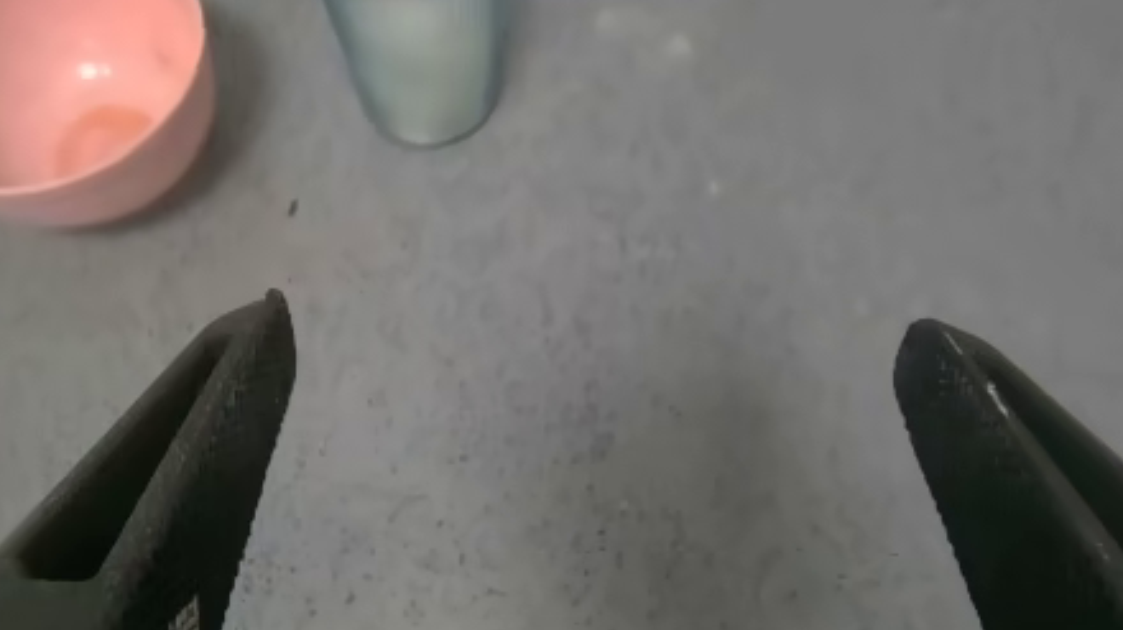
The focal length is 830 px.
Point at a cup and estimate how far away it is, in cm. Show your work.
Position in the image: (404, 21)
Endpoints: (333, 26), (496, 26)
Size in pixels = 496 − 333 = 163 px
True size ≈ 7.2 cm
Depth = focal length × true size / size in pixels = 830 × 7.2 / 163 = 36.7 cm
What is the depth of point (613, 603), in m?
0.340
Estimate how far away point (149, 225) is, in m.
0.414
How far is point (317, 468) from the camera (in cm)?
36.3
